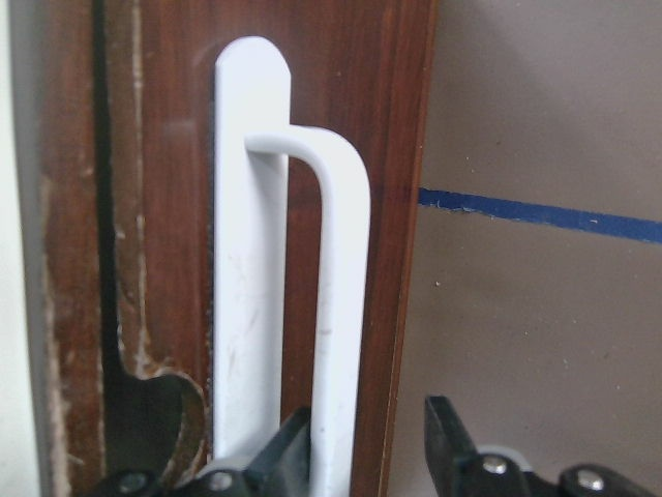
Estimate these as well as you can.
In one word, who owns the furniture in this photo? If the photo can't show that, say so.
Unknown
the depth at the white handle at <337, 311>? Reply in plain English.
The white handle at <337, 311> sits 12.4 cm from the camera.
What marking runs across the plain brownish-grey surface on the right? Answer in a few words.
A blue stripe
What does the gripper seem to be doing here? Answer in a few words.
Reaching to grasp a handle
